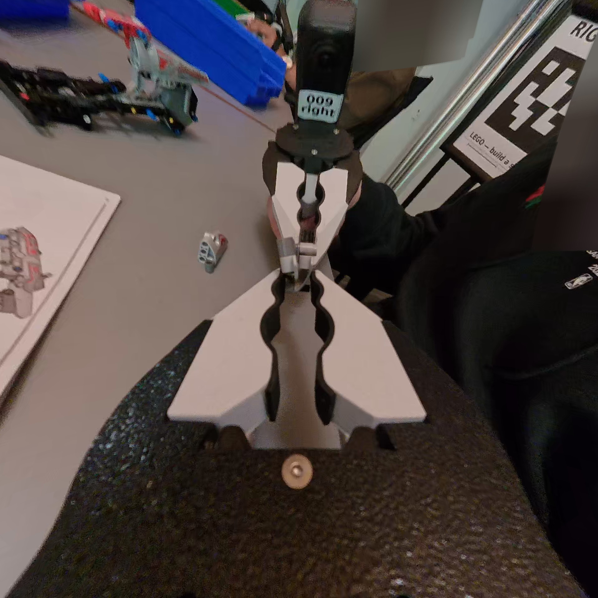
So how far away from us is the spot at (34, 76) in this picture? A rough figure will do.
23 cm
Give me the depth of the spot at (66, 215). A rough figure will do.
18 cm
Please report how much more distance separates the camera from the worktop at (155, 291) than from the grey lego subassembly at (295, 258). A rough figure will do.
6 cm
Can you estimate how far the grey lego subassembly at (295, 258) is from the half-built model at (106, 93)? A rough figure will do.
30 cm
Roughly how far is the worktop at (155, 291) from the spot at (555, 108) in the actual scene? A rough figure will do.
82 cm
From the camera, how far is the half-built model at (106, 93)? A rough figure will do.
26 cm
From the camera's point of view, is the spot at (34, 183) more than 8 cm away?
yes
